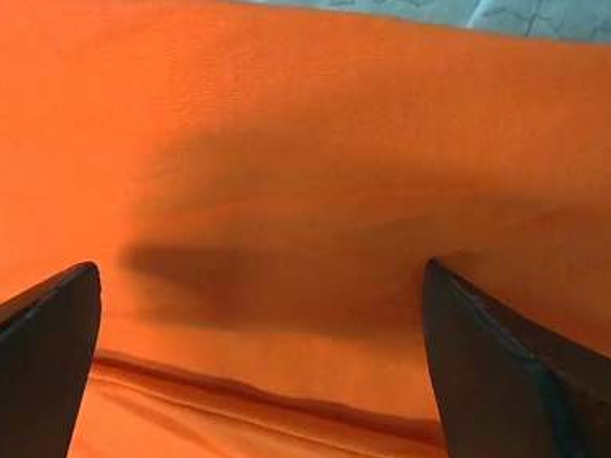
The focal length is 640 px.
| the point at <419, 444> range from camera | 17 cm |
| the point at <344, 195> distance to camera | 15 cm |
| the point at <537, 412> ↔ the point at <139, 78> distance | 11 cm |
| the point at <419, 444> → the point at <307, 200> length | 7 cm |
